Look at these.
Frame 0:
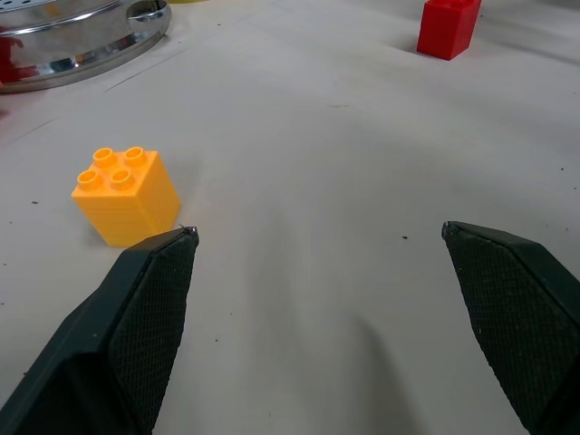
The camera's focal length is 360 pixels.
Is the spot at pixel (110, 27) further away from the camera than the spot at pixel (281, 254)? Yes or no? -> Yes.
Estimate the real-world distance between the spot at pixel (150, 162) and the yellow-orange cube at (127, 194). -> 20 millimeters.
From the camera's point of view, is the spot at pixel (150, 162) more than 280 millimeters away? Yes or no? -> No.
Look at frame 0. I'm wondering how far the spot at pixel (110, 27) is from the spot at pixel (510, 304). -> 364 millimeters.
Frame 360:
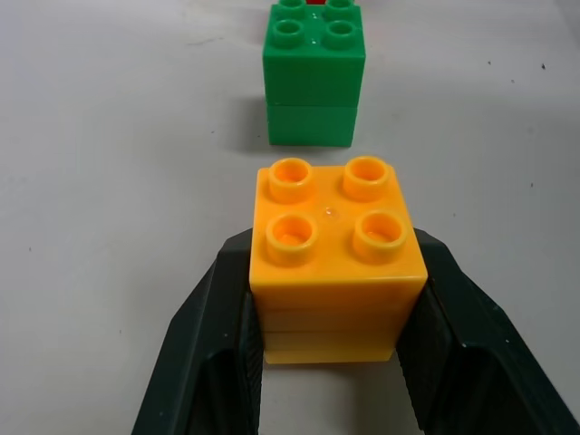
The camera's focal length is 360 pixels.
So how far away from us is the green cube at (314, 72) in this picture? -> 109 millimeters.
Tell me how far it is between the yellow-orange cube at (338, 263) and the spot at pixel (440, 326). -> 21 millimeters.
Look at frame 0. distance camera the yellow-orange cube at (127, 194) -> 153 millimeters.
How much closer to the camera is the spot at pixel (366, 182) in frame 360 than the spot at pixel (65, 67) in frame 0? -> 233 millimeters.
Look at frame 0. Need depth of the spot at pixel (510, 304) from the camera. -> 72 millimeters.
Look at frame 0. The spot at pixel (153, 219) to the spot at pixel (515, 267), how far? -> 147 millimeters.
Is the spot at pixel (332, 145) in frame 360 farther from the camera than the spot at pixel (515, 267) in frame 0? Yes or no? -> Yes.
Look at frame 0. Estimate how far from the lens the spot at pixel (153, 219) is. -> 169 millimeters.
